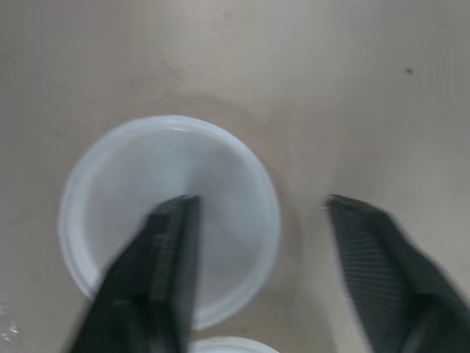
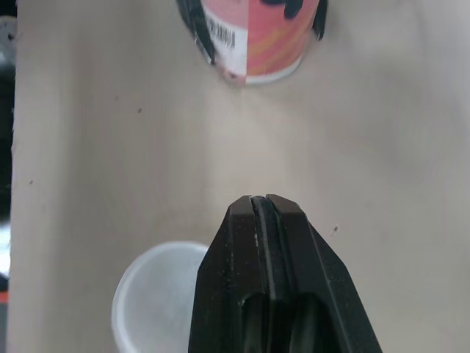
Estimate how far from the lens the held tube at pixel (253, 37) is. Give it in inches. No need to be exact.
6 inches
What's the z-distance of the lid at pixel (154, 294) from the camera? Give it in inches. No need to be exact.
6 inches
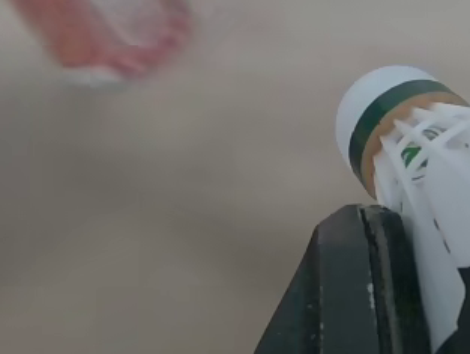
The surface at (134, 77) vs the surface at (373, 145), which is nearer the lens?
the surface at (373, 145)
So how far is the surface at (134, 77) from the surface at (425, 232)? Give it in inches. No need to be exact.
8 inches
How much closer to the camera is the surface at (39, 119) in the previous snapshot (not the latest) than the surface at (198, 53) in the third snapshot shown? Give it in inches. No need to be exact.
3 inches
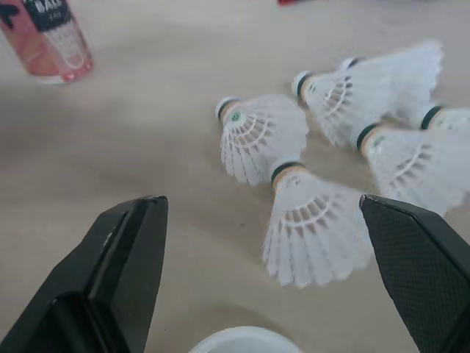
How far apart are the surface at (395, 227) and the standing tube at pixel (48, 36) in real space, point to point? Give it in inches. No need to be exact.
13 inches
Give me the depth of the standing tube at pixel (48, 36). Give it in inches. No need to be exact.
10 inches
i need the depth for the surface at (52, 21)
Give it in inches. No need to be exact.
10 inches
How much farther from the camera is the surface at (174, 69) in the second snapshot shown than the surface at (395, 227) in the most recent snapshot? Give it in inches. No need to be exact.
4 inches
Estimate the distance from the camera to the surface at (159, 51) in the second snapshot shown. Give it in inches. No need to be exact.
7 inches
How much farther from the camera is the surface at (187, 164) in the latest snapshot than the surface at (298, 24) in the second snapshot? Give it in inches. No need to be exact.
3 inches
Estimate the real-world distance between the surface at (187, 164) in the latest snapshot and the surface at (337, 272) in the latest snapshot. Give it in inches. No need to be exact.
5 inches
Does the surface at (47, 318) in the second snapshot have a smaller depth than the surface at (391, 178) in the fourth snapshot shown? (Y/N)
Y
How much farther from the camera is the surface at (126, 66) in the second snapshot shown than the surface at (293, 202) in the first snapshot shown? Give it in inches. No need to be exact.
3 inches
